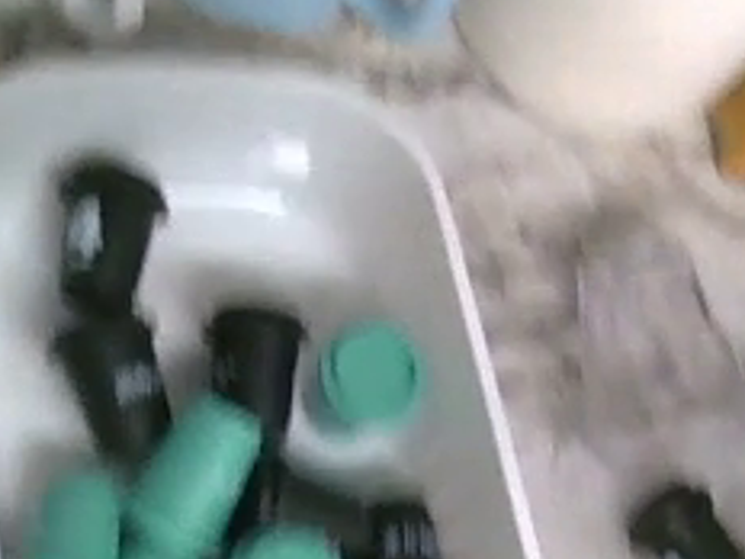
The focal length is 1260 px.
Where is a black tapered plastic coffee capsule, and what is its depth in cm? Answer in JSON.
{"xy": [117, 210], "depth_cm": 39.7}
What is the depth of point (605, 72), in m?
0.498
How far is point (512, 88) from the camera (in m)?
0.523
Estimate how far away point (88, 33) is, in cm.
43.9
